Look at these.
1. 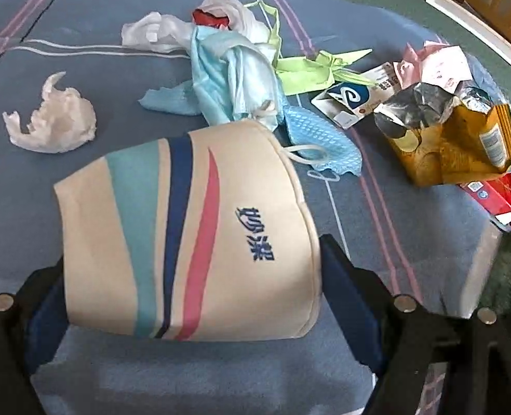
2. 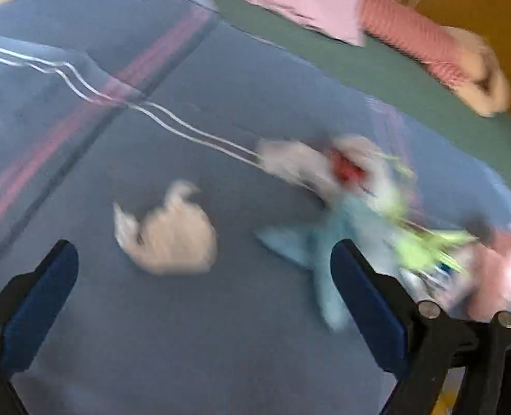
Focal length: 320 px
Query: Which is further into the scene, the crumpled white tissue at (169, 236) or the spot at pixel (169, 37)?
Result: the spot at pixel (169, 37)
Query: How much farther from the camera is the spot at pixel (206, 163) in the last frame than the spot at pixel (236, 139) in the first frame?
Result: 14.6 centimeters
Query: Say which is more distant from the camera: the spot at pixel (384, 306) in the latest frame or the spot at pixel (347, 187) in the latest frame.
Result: the spot at pixel (347, 187) in the latest frame
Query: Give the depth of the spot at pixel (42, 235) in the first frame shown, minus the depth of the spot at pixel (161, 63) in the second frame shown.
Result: -18.4 centimeters
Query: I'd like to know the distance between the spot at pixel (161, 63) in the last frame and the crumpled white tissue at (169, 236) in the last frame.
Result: ~24.8 centimeters
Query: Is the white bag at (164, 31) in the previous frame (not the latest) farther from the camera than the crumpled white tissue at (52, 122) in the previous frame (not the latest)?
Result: yep
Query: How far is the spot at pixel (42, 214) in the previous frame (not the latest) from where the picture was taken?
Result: ~15.7 centimeters
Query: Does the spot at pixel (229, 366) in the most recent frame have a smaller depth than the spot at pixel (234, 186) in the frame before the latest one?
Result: nope
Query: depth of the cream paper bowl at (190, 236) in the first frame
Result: ~9.9 centimeters
